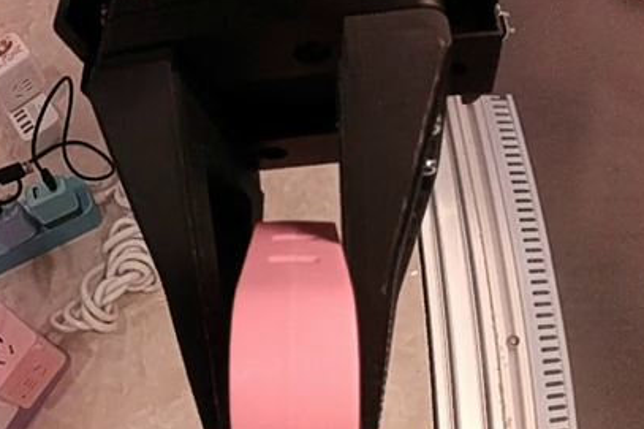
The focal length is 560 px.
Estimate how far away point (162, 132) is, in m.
0.106
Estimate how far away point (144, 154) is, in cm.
10.6
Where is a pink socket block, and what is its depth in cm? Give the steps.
Position in the image: (293, 352)
Opposite edges: (230, 398), (358, 398)
Span in the image = 358 − 230 = 128 px
Real span ≈ 1.7 cm
Distance = focal length × real span ÷ span in the image = 560 × 1.7 ÷ 128 = 7.4 cm
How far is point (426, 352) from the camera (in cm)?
46.3
